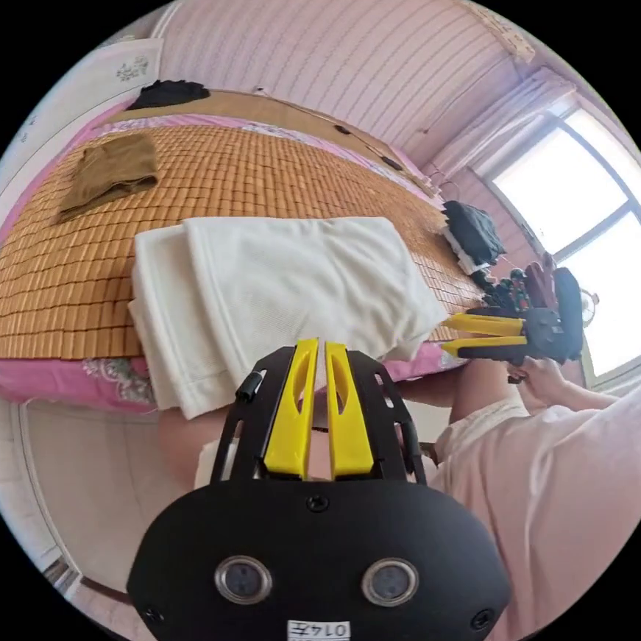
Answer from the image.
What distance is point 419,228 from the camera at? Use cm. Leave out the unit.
79.0

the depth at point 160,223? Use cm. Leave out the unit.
28.8

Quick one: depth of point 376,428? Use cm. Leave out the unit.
6.8

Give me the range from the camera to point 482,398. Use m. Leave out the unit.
0.435

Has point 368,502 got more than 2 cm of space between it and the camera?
yes

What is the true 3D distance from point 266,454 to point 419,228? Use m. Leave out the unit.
0.966

